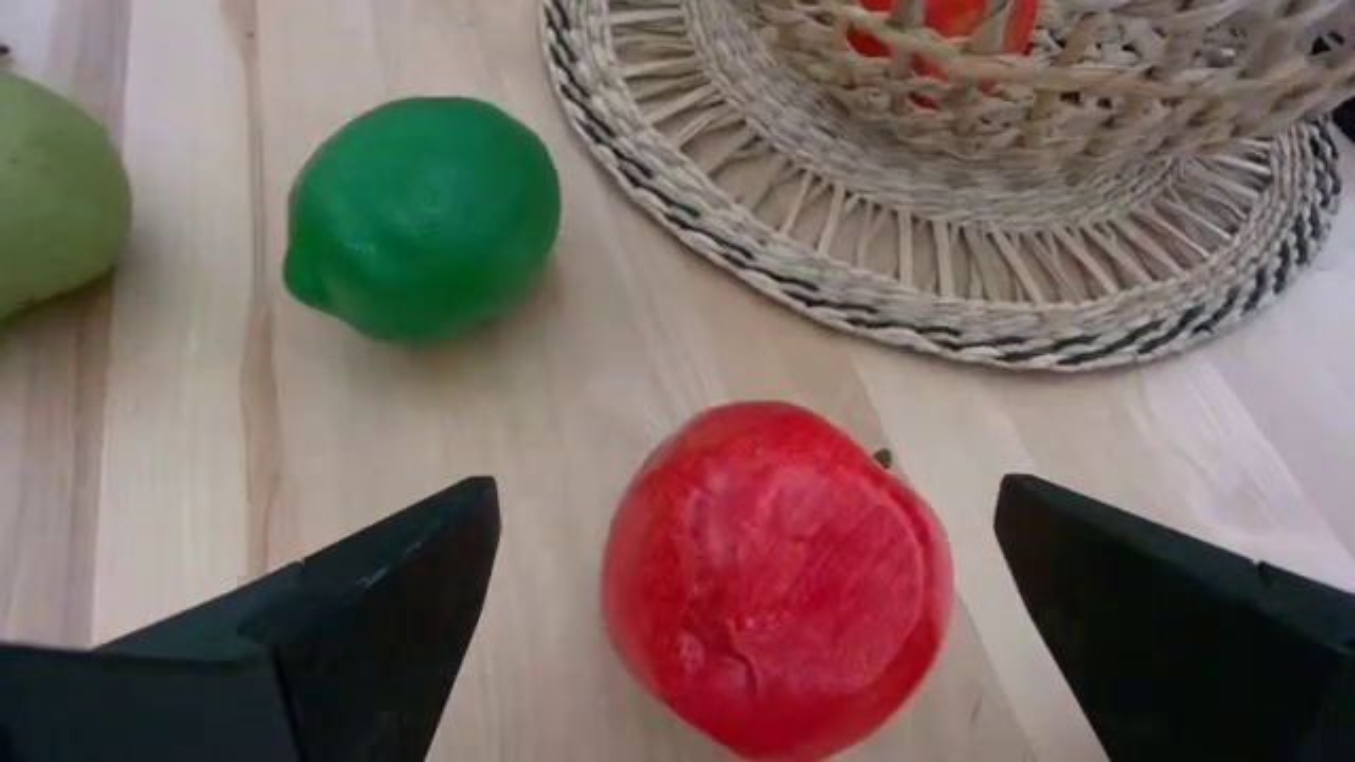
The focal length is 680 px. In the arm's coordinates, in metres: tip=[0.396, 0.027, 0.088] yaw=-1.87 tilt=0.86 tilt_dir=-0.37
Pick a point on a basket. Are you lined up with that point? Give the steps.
Basket: at (1150, 77)
Going straight down, the gripper lands at: (724, 540)
Gap right in the picture ≈ 0.122 m
Gap up in the picture ≈ 0.131 m
Picture right, in the arm's axes = (cos(yaw), sin(yaw)) = (cos(-1.87), sin(-1.87)) = (-0.295, -0.956)
Picture up, in the arm's axes = (-sin(yaw), cos(yaw)) = (0.956, -0.295)
Move = gap right * picture right + gap up * picture up = 0.122 * (-0.295, -0.956) + 0.131 * (0.956, -0.295) = (0.089, -0.155) m
Goal = tip + move = (0.396, 0.027) + (0.089, -0.155) = (0.485, -0.128) m
Length of the move = sqrt(0.089^2 + (-0.155)^2) = 0.179 m
Lined up (within 0.02 m)? 0.179 >= 0.02, so no
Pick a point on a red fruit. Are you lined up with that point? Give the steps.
Red fruit: at (778, 593)
Going straight down, the gripper lands at: (724, 540)
Gap right in the picture ≈ 0.010 m
Gap up in the picture ≈ -0.009 m
Picture right, in the arm's axes = (cos(yaw), sin(yaw)) = (cos(-1.87), sin(-1.87)) = (-0.295, -0.956)
Picture up, in the arm's axes = (-sin(yaw), cos(yaw)) = (0.956, -0.295)
Move = gap right * picture right + gap up * picture up = 0.010 * (-0.295, -0.956) + (-0.009) * (0.956, -0.295) = (-0.012, -0.007) m
Goal = tip + move = (0.396, 0.027) + (-0.012, -0.007) = (0.384, 0.020) m
Length of the move = sqrt((-0.012)^2 + (-0.007)^2) = 0.014 m
Lined up (within 0.02 m)? 0.014 < 0.02, so yes
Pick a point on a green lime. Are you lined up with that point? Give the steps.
Green lime: at (426, 191)
Going straight down, the gripper lands at: (724, 540)
Gap right in the picture ≈ -0.077 m
Gap up in the picture ≈ 0.099 m
Picture right, in the arm's axes = (cos(yaw), sin(yaw)) = (cos(-1.87), sin(-1.87)) = (-0.295, -0.956)
Picture up, in the arm's axes = (-sin(yaw), cos(yaw)) = (0.956, -0.295)
Move = gap right * picture right + gap up * picture up = -0.077 * (-0.295, -0.956) + 0.099 * (0.956, -0.295) = (0.117, 0.044) m
Goal = tip + move = (0.396, 0.027) + (0.117, 0.044) = (0.513, 0.071) m
Length of the move = sqrt(0.117^2 + 0.044^2) = 0.125 m
Lined up (within 0.02 m)? 0.125 >= 0.02, so no
